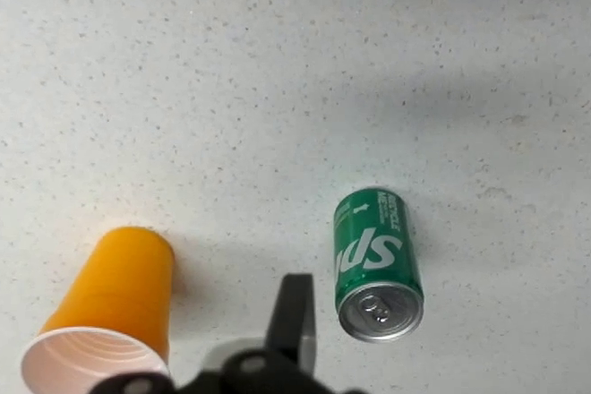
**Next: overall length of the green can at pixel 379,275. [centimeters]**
~10.9 centimeters

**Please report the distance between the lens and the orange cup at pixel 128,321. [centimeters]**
~39.8 centimeters

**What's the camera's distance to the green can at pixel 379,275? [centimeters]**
~40.2 centimeters

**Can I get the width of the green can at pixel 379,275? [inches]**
~2.1 inches

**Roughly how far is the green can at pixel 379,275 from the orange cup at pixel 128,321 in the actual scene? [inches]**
~6.1 inches

